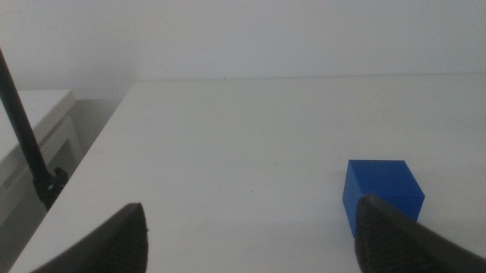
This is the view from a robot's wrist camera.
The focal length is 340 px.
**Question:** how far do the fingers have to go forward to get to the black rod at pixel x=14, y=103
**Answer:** Roughly 29.4 centimeters ahead of the tips.

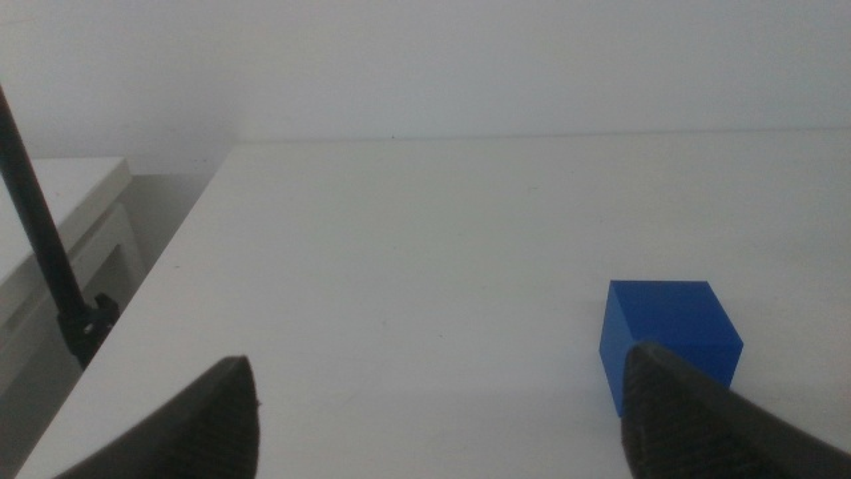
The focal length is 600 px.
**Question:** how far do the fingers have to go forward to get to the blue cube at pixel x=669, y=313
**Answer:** Roughly 16.5 centimeters ahead of the tips.

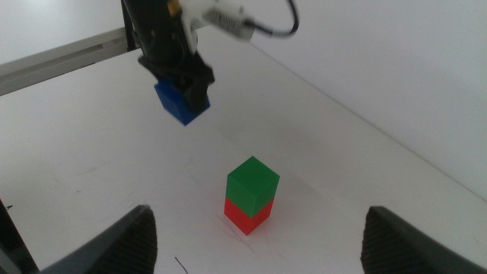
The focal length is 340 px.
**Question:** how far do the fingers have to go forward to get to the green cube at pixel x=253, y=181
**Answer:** Roughly 28.6 centimeters ahead of the tips.

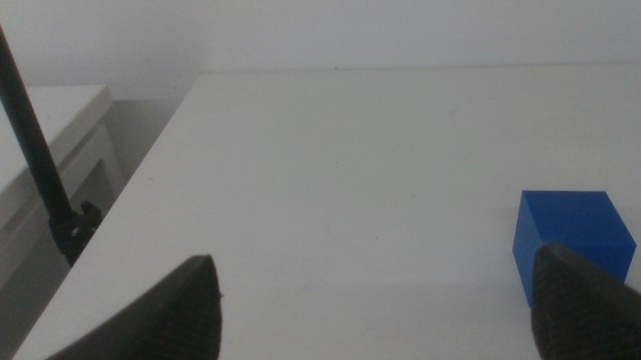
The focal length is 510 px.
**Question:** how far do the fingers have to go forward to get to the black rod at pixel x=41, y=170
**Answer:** Roughly 29.5 centimeters ahead of the tips.

